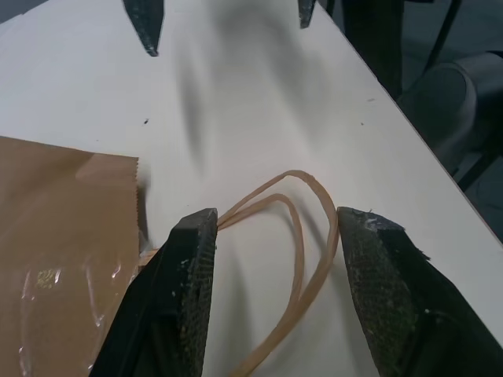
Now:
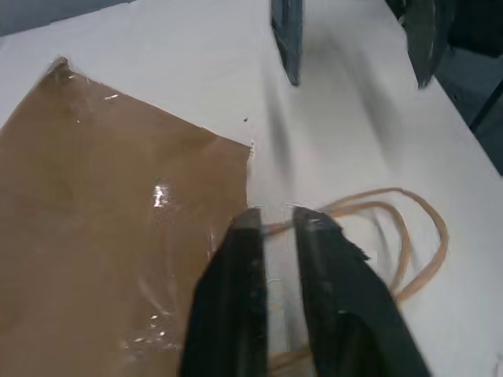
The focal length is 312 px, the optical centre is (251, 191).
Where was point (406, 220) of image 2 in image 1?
[313, 210]
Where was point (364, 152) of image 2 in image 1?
[266, 137]
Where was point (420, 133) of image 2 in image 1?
[325, 102]
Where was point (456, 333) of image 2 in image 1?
hidden
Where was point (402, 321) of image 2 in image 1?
on the gripper
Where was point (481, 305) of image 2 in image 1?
hidden
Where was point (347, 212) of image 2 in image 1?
[248, 214]
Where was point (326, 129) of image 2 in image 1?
[226, 118]
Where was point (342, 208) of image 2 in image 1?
[244, 210]
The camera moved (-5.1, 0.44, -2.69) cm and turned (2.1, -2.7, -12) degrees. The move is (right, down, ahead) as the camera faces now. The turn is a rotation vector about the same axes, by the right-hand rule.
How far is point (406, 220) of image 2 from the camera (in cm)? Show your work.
Same point in image 1: (313, 210)
Lens distortion: small
Without the rotation = (313, 210) rotated by (-2.1, 2.7, 12) degrees = (322, 236)
Parallax in x = 322 − 406 = -84 px
Pixels from centre = 322 − 251 = 71 px
Depth = (focal length × move right − pixels from centre × move ahead) ÷ parallax = (312 × (-5.1) − 71 × (-2.69)) ÷ (-84) = (-1591.2 − (-190.99)) ÷ (-84) = -1400.21 ÷ (-84) = 16.7 cm
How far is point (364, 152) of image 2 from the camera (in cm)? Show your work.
Same point in image 1: (266, 137)
Lens distortion: small
Without the rotation = (266, 137) rotated by (-2.1, 2.7, 12) degrees = (290, 154)
Parallax in x = 290 − 364 = -74 px
Pixels from centre = 290 − 251 = 39 px
Depth = (focal length × move right − pixels from centre × move ahead) ÷ parallax = (312 × (-5.1) − 39 × (-2.69)) ÷ (-74) = (-1591.2 − (-104.91)) ÷ (-74) = -1486.29 ÷ (-74) = 20.1 cm
